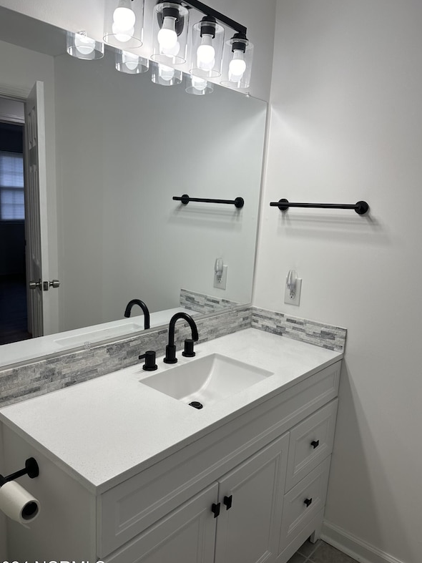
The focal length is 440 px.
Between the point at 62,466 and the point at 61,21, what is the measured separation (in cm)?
124

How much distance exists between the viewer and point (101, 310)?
62.7 inches

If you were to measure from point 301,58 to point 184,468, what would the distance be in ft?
5.77

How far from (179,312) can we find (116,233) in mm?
456

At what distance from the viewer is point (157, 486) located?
113cm

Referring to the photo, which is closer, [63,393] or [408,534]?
[63,393]

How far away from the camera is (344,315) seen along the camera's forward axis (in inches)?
76.8

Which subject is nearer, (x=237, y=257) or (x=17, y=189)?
(x=17, y=189)

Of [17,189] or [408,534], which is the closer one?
[17,189]

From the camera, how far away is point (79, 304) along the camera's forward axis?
1.51 meters

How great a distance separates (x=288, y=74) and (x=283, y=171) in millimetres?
427

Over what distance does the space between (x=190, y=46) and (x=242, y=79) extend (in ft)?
0.86

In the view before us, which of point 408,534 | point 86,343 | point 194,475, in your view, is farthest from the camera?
point 408,534

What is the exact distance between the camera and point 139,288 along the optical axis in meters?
1.75

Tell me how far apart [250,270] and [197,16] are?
44.2 inches

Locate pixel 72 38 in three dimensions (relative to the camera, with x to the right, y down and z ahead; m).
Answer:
(-0.42, -0.73, 1.34)

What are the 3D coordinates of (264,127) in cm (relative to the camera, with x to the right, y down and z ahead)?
(25, -73, 211)

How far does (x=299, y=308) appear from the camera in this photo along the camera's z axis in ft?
6.88

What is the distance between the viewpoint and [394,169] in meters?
1.76

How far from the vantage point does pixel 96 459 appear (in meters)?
1.06

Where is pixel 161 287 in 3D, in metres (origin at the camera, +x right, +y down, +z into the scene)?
(-0.21, 0.02, 1.85)

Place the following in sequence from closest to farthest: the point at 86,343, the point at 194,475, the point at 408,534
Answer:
1. the point at 194,475
2. the point at 86,343
3. the point at 408,534

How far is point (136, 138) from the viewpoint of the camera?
1663 mm
